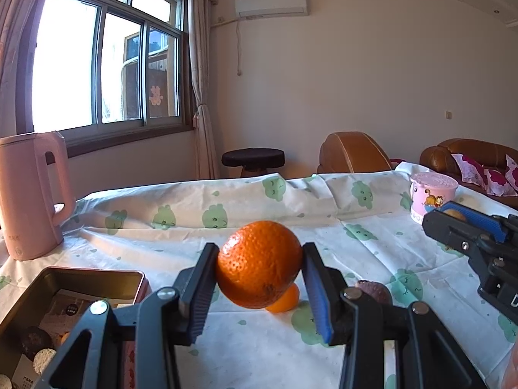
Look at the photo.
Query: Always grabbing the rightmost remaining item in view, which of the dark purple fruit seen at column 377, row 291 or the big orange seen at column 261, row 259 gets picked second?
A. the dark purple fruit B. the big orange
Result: B
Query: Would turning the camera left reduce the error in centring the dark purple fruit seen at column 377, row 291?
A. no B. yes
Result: A
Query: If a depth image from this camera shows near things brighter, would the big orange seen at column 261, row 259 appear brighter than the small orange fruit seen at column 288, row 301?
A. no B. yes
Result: B
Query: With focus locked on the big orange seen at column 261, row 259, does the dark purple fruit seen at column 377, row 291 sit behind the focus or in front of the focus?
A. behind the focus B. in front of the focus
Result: A
